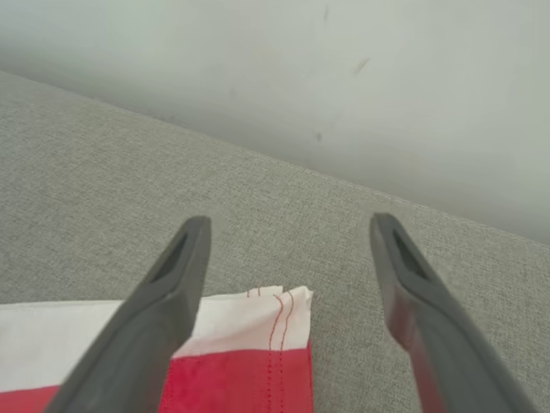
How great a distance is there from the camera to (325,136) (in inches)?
15.26

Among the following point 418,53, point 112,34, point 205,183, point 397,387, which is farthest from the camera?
point 112,34

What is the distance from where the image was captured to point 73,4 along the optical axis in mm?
411

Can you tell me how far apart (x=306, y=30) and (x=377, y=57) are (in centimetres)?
6.1

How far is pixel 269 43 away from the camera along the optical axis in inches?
13.51

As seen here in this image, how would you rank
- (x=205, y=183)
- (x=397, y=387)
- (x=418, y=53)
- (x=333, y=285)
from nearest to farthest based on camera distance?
(x=397, y=387) < (x=333, y=285) < (x=205, y=183) < (x=418, y=53)

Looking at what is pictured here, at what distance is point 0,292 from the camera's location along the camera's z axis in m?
0.20

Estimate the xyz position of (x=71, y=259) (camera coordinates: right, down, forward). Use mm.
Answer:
(-104, 27, 213)

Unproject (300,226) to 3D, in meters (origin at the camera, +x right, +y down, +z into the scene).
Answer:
(0.015, 0.011, 0.224)

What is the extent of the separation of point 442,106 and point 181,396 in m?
0.28

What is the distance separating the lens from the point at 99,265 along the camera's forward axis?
21.0 centimetres

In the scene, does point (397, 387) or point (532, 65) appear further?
point (532, 65)

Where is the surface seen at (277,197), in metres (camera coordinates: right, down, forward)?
(0.002, -0.005, 0.238)

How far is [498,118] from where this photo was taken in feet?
0.97

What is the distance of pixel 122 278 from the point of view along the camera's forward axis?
8.07 inches

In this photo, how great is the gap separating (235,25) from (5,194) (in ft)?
0.71

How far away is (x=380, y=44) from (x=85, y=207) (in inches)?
9.16

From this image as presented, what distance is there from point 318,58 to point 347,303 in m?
0.22

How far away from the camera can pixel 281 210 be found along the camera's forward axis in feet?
0.76

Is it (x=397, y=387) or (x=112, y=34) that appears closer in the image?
(x=397, y=387)

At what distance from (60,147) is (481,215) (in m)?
0.35

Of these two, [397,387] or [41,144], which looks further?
[41,144]

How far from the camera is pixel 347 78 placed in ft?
1.09
